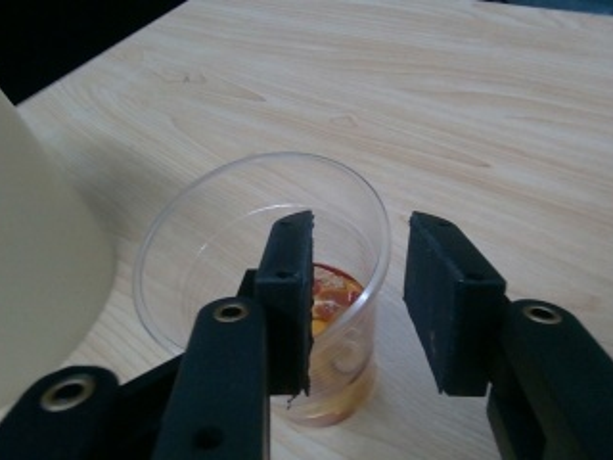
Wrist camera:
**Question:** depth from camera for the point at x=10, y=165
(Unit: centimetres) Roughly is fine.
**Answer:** Seen from the camera, the point at x=10, y=165 lies at a depth of 18 cm.

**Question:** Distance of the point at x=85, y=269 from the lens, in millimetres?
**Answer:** Measured from the camera, the point at x=85, y=269 is 219 mm away.

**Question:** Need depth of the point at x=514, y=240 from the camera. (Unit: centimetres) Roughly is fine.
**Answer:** The range from the camera to the point at x=514, y=240 is 20 cm.

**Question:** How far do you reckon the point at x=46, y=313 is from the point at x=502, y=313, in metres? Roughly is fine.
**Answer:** The Euclidean distance from the point at x=46, y=313 to the point at x=502, y=313 measures 0.20 m.

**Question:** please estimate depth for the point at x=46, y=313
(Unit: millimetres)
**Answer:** From where the picture was taken, the point at x=46, y=313 is about 200 mm away.

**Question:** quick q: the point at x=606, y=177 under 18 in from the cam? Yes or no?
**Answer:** yes

